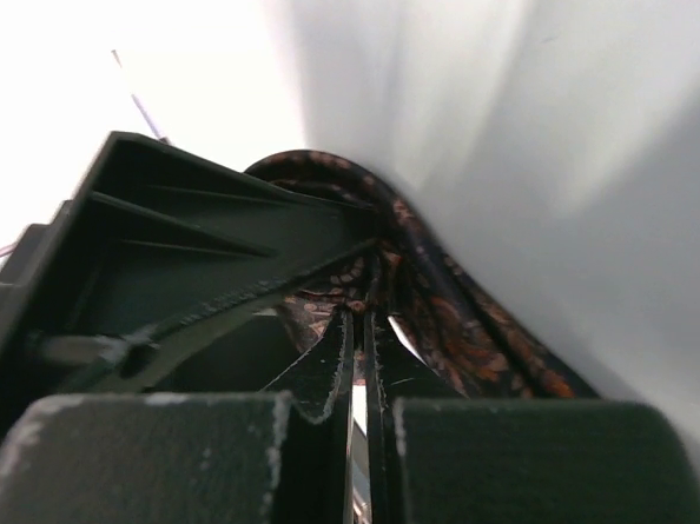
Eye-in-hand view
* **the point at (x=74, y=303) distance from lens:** 0.111 metres
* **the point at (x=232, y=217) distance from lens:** 0.137 metres
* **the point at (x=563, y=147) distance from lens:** 0.077 metres
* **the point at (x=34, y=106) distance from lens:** 0.713 metres
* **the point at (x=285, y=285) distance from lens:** 0.127 metres
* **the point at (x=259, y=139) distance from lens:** 0.244 metres
